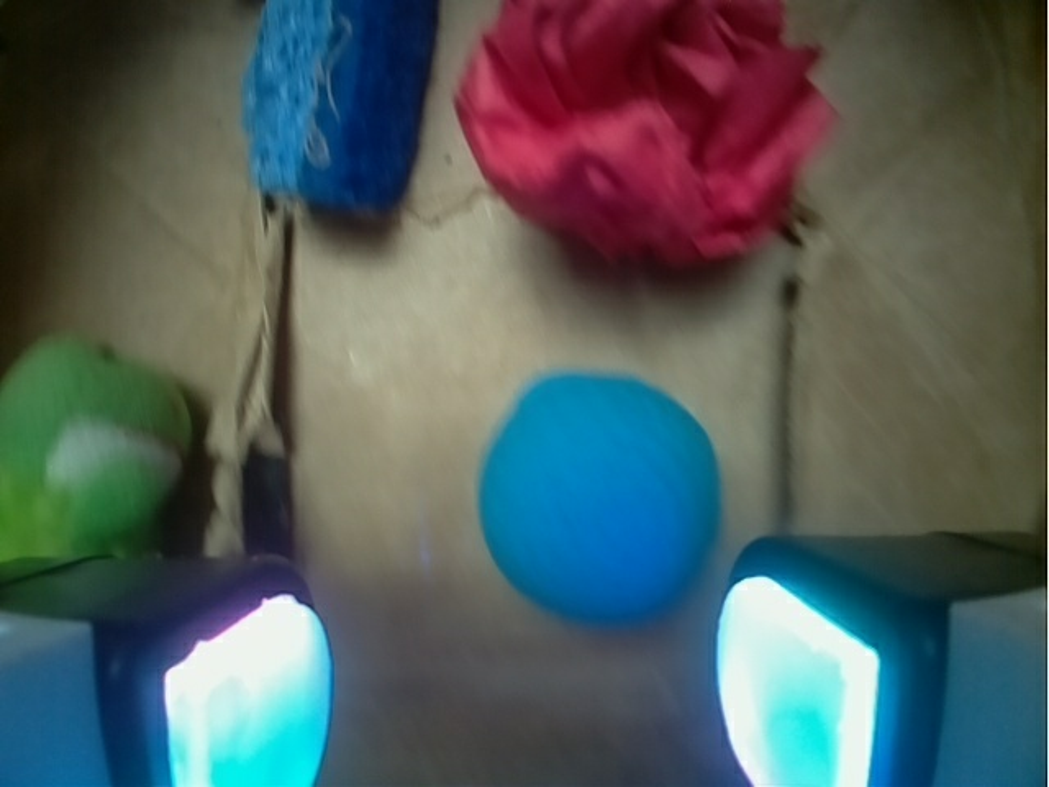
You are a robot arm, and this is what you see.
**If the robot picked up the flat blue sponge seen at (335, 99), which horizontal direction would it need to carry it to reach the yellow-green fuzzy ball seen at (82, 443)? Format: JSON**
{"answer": "left"}

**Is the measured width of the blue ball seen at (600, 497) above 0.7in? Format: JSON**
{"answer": true}

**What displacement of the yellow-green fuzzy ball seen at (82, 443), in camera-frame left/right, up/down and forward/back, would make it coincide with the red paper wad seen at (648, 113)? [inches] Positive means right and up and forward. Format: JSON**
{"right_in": 3.4, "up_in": 1.8, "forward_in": -0.5}

